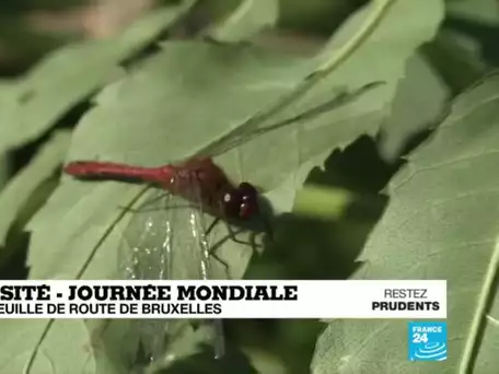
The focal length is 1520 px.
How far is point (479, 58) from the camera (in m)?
0.26
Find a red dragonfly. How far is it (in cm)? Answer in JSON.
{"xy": [184, 217], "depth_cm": 25.7}
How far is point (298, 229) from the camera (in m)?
0.27
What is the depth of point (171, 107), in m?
0.25
